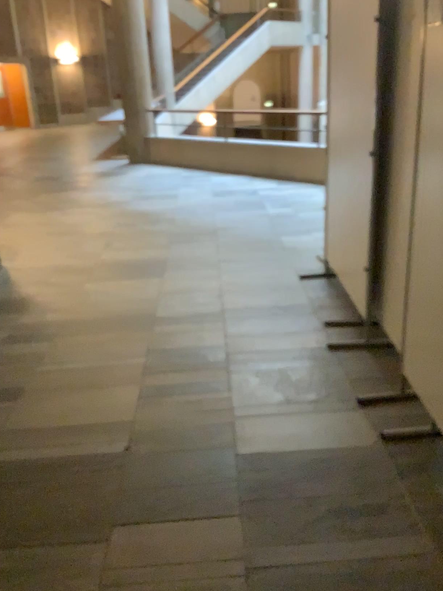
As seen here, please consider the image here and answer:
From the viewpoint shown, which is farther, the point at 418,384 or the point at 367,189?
the point at 367,189

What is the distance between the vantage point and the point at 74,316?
3.90 m

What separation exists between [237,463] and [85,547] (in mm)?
667

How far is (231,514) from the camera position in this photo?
2.06 meters

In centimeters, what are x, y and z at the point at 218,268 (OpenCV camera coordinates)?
(-2, -21, 467)

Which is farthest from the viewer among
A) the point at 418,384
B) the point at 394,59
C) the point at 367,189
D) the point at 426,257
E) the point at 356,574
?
the point at 367,189

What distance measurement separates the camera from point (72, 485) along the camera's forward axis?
2273 mm

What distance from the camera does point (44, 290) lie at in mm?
4412

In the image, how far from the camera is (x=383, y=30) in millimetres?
2761

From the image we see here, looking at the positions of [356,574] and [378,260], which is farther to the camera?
[378,260]

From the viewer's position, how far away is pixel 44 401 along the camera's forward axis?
9.51 feet

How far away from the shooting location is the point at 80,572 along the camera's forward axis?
186 cm

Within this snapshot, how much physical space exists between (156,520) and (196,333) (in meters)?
1.60

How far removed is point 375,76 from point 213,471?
198 cm

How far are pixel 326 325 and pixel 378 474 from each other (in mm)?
1424

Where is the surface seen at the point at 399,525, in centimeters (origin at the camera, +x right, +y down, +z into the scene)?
(60, 78, 195)

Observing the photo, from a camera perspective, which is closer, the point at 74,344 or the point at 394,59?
the point at 394,59

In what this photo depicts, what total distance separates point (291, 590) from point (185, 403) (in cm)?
119

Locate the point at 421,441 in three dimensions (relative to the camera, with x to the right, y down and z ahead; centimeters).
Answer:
(82, 60, 237)

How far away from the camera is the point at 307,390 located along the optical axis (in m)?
2.84

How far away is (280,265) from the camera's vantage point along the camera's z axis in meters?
4.67

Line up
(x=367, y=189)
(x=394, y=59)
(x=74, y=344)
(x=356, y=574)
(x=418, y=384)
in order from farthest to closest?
1. (x=74, y=344)
2. (x=367, y=189)
3. (x=394, y=59)
4. (x=418, y=384)
5. (x=356, y=574)

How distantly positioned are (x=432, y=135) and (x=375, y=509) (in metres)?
1.36
